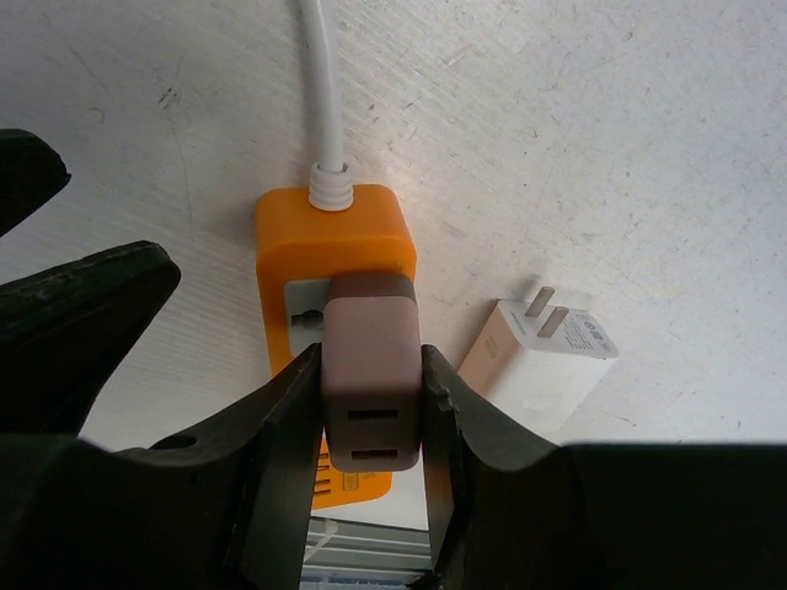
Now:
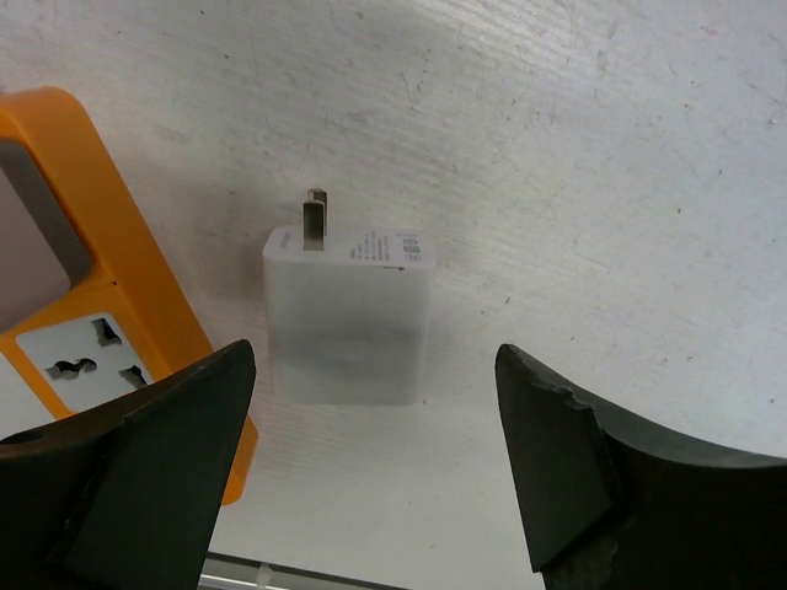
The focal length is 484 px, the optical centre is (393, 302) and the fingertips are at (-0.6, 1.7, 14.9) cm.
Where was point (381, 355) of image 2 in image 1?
[556, 406]
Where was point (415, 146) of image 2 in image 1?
[612, 259]
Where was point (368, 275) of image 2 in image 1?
[578, 361]
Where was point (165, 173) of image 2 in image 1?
[431, 256]
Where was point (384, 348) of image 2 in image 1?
[559, 402]
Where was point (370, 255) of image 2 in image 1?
[580, 343]
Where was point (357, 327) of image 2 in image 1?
[554, 390]
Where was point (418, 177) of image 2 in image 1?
[603, 278]
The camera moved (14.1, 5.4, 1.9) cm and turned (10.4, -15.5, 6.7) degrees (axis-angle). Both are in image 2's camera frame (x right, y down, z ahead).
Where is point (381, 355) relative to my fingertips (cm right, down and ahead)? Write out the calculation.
Match in image 1: (556, 406)
Lens distortion: small
With the camera's turn undone = (556, 406) rotated by (-10.4, 15.5, -6.7) degrees = (757, 494)
Parallax in x = 757 - 381 = 376 px
Pixels from centre = 757 - 393 = 364 px
Depth = (focal length × move right - pixels from centre × move ahead) / parallax = (484 × 14.1 - 364 × 1.9) / 376 = (6824.4 - 691.6) / 376 = 6132.8 / 376 = 16.3 cm
Right of the camera = (x - centre x) × depth / focal length = (381 - 393) × 16.3 / 484 = -0.4 cm
Down from the camera = (y - centre y) × depth / focal length = (355 - 302) × 16.3 / 484 = 1.8 cm
Offset = (right, down, depth) - fingertips = (-0.4, 1.8, 16.3) - (-0.6, 1.7, 14.9) = (0.2, 0.1, 1.4) cm
If I closed now, would that point be between the fingertips? maybe
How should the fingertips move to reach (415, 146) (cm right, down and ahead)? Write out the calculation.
Match in image 1: (612, 259)
Lens distortion: small
With the camera's turn undone = (612, 259) rotated by (-10.4, 15.5, -6.7) degrees = (792, 309)
Parallax in x = 792 - 415 = 377 px
Pixels from centre = 792 - 393 = 399 px
Depth = (focal length × move right - pixels from centre × move ahead) / parallax = (484 × 14.1 - 399 × 1.9) / 377 = (6824.4 - 758.1) / 377 = 6066.3 / 377 = 16.1 cm
Right of the camera = (x - centre x) × depth / focal length = (415 - 393) × 16.1 / 484 = 0.7 cm
Down from the camera = (y - centre y) × depth / focal length = (146 - 302) × 16.1 / 484 = -5.2 cm
Offset = (right, down, depth) - fingertips = (0.7, -5.2, 16.1) - (-0.6, 1.7, 14.9) = (1.3, -6.9, 1.2) cm
If I closed now, would that point be between the fingertips? no
